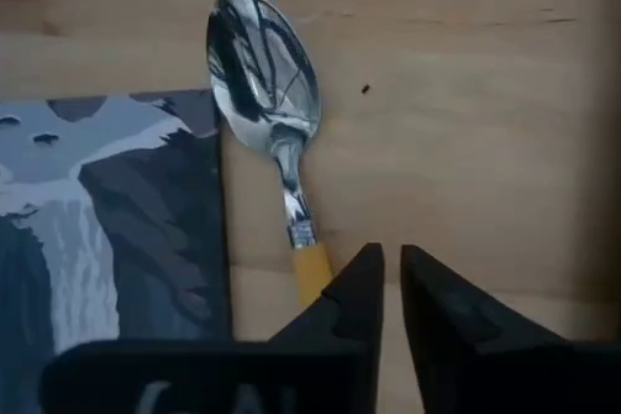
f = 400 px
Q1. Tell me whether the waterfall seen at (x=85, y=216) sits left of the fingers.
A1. Yes.

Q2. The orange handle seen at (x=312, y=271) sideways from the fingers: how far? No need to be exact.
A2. Estimate: 3 centimetres to the left.

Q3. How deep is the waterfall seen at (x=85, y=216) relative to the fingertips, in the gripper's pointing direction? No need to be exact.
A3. Roughly 5 centimetres ahead of the tips.

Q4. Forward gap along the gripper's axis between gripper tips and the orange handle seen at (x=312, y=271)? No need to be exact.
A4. 4 centimetres along the approach axis.

